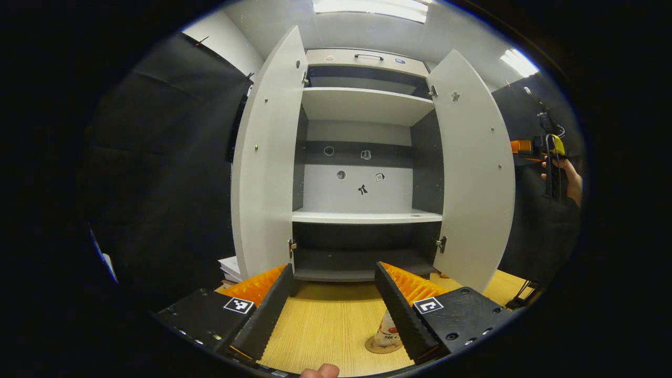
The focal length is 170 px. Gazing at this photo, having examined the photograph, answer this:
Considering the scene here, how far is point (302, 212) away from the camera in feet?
1.630

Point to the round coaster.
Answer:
(374, 347)

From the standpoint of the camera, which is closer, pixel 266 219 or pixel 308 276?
pixel 266 219

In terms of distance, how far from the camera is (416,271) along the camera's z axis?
0.421 m

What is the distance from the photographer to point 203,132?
60.6cm

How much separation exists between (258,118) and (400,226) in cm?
66.5

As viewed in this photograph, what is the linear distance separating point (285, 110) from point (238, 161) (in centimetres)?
21.2

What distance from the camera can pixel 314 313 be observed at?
0.353m

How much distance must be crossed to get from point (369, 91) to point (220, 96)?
0.861m

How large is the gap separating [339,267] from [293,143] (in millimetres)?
437

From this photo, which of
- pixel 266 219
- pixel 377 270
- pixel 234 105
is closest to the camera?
pixel 377 270

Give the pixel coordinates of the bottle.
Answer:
[387, 332]

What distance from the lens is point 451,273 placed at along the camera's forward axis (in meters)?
0.332

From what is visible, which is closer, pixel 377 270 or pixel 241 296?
pixel 241 296

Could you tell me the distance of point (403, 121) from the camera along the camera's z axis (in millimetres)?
615

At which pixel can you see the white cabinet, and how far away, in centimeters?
(362, 105), 52.1 centimeters

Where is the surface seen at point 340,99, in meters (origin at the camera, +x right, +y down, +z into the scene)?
(0.020, -0.353, 0.489)

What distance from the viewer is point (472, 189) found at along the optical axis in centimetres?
30.5

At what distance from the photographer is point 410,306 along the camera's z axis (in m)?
0.069

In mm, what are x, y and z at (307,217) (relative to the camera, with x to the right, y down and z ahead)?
(-68, 72, 409)
